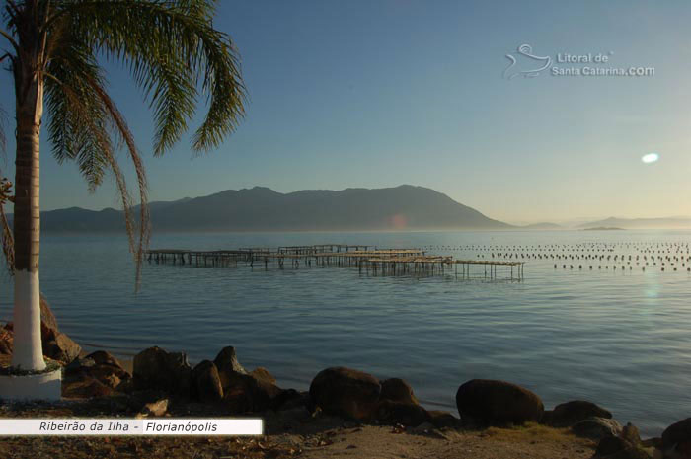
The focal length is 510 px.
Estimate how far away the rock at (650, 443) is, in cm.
728.5
